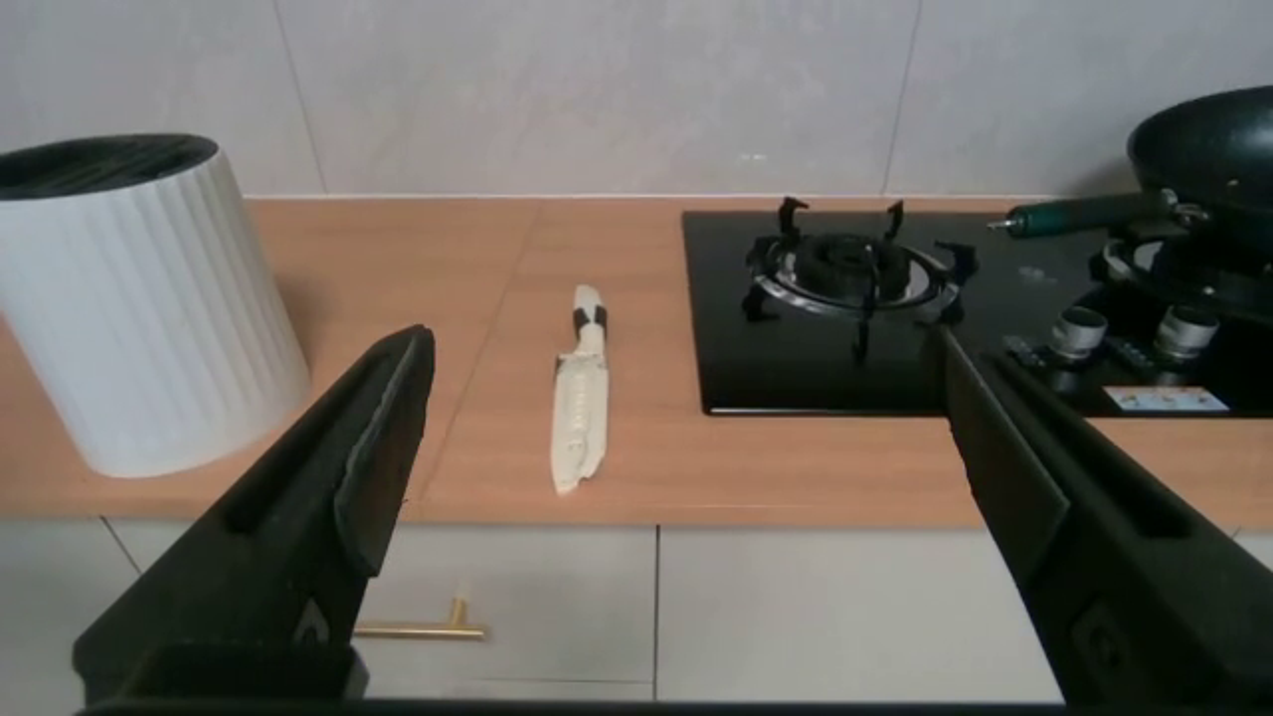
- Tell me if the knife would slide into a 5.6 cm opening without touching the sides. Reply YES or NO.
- YES
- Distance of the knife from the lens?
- Somewhere near 45.6 cm.
